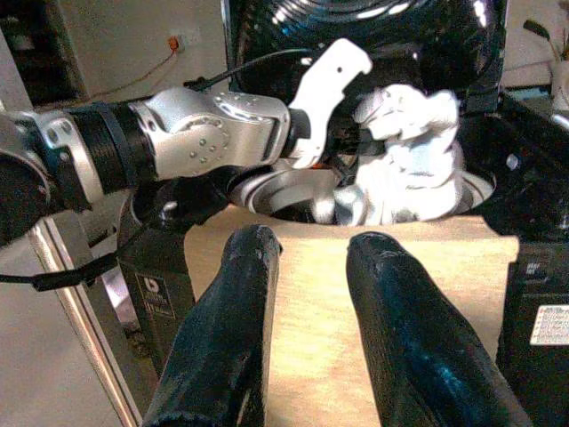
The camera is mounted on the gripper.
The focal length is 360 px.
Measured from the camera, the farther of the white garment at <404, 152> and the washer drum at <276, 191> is the washer drum.
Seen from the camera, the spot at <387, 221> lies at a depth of 38 centimeters.
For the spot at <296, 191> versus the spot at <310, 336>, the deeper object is the spot at <296, 191>.
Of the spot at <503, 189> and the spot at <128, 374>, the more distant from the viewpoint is the spot at <128, 374>.
